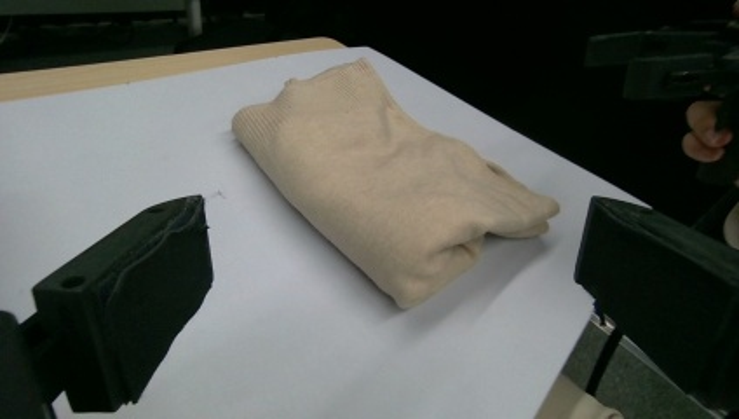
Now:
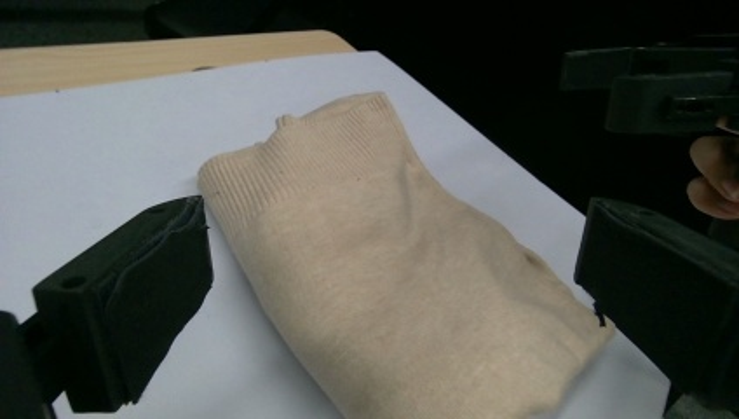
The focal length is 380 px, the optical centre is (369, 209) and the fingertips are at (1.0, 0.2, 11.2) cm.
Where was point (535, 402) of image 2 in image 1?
[474, 221]
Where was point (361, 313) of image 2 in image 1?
[350, 180]
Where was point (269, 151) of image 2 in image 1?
[281, 98]
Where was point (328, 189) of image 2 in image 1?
[324, 116]
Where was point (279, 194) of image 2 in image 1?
[289, 119]
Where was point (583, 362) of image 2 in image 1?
[525, 221]
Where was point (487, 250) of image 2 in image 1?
[451, 157]
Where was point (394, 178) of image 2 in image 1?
[375, 112]
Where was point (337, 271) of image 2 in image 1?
[333, 161]
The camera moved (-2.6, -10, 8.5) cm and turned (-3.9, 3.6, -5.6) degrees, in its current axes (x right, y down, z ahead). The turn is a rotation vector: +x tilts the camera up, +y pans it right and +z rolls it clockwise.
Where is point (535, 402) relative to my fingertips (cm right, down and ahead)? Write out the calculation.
Same point in image 1: (474, 221)
Lens distortion: small
Without the rotation = (474, 221) rotated by (3.9, -3.6, 5.6) degrees = (448, 204)
Parallax in y = 204 - 402 = -198 px
Pixels from centre = 204 - 209 = -5 px
Depth = (focal length * move down - pixels from centre * move ahead) / parallax = (380 * (-10) - (-5) * 8.5) / (-198) = (-3800 - (-42.5)) / (-198) = -3757.5 / (-198) = 19.0 cm
Right of the camera = (x - centre x) * depth / focal length = (535 - 369) * 19.0 / 380 = 8.3 cm
Down from the camera = (y - centre y) * depth / focal length = (402 - 209) * 19.0 / 380 = 9.7 cm
Offset = (right, down, depth) - fingertips = (8.3, 9.7, 19.0) - (1.0, 0.2, 11.2) = (7.3, 9.5, 7.8) cm
Between the fingers? no
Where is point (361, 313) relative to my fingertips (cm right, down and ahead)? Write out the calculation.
Same point in image 1: (350, 180)
Lens distortion: small
Without the rotation = (350, 180) rotated by (3.9, -3.6, 5.6) degrees = (330, 151)
Parallax in y = 151 - 313 = -162 px
Pixels from centre = 151 - 209 = -58 px
Depth = (focal length * move down - pixels from centre * move ahead) / parallax = (380 * (-10) - (-58) * 8.5) / (-162) = (-3800 - (-493)) / (-162) = -3307 / (-162) = 20.4 cm
Right of the camera = (x - centre x) * depth / focal length = (361 - 369) * 20.4 / 380 = -0.4 cm
Down from the camera = (y - centre y) * depth / focal length = (313 - 209) * 20.4 / 380 = 5.6 cm
Offset = (right, down, depth) - fingertips = (-0.4, 5.6, 20.4) - (1.0, 0.2, 11.2) = (-1.4, 5.4, 9.2) cm
Between the fingers? no
